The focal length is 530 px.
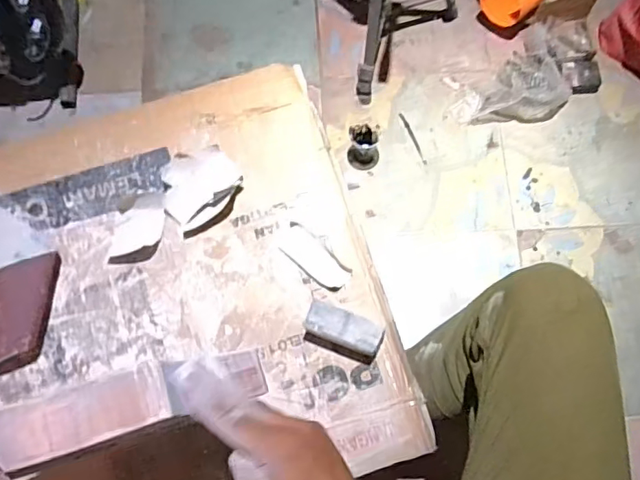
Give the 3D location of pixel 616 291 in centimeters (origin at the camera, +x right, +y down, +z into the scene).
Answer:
(61.8, 11.0, 104.1)

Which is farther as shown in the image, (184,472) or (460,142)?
(460,142)

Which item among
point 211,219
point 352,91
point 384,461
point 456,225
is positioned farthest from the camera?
point 352,91

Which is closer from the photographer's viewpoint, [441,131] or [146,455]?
[146,455]

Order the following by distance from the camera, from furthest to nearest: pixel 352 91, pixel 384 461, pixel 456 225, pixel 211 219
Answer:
pixel 352 91 → pixel 456 225 → pixel 211 219 → pixel 384 461

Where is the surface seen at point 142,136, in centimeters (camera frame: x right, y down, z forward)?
(-22.2, -12.6, 71.1)

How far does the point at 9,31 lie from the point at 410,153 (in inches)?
31.62

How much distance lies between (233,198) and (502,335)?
368mm

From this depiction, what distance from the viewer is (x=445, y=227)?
1128 mm

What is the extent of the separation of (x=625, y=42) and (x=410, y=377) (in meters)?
1.022

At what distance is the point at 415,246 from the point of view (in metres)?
1.125

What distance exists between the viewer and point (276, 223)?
674 mm

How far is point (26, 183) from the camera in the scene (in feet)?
2.264

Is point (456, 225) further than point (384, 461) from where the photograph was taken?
Yes

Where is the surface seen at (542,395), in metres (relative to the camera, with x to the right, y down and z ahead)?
(0.206, 0.144, 0.458)

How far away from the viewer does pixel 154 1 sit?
1.334 meters

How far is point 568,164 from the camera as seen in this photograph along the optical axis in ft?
3.805

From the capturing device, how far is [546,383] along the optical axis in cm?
46.1

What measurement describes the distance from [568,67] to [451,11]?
29.5 cm

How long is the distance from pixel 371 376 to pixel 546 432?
211mm

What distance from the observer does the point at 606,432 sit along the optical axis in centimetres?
46.2

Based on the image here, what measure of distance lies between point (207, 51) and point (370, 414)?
994 mm

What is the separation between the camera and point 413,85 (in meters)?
1.242
